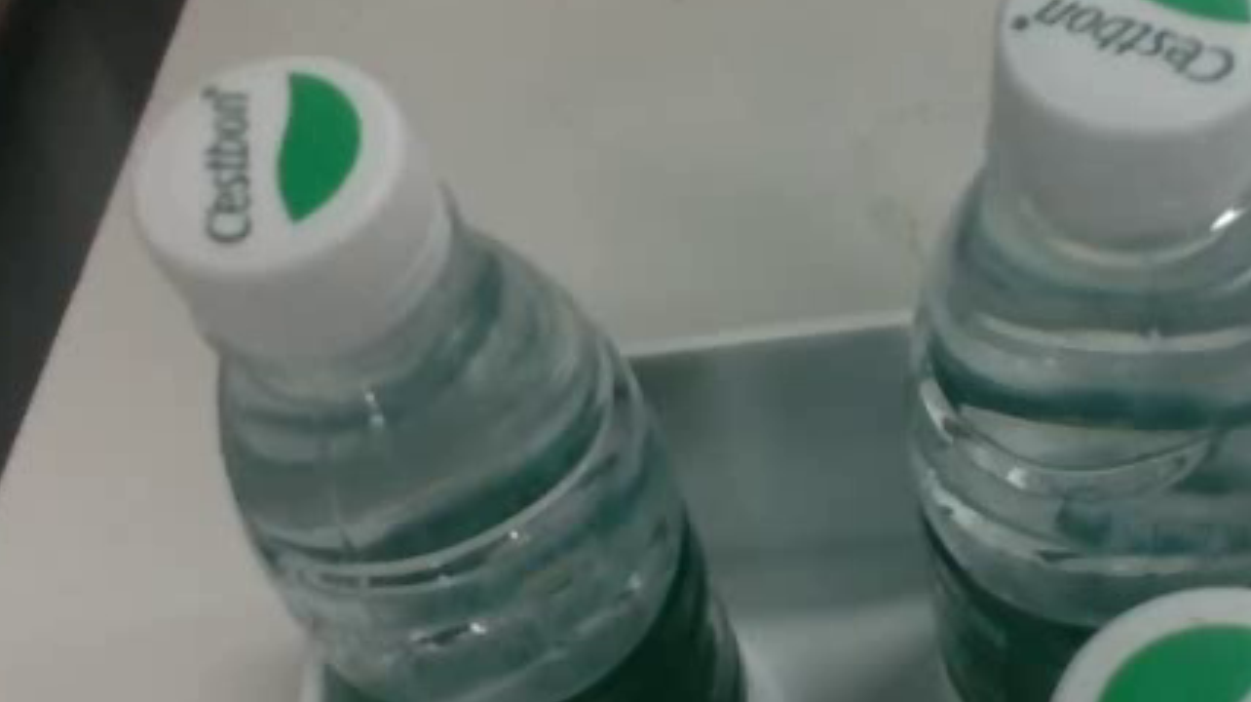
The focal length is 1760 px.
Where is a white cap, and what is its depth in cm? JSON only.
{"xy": [290, 200], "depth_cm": 19.2}
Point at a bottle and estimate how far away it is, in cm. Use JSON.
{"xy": [1120, 320], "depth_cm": 21.4}
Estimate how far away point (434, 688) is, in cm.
25.7
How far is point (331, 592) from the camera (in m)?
0.239
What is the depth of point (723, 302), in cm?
41.7
